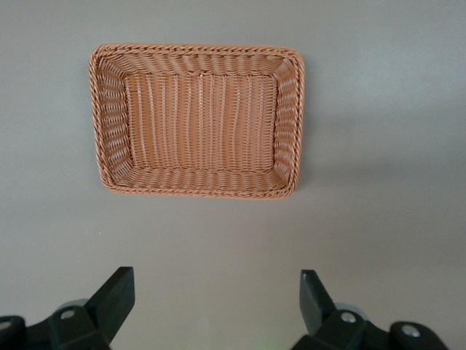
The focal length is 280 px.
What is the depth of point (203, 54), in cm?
44.5
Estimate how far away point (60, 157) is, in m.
0.549
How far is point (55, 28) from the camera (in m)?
0.495
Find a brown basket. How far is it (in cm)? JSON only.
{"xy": [194, 119], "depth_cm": 52.1}
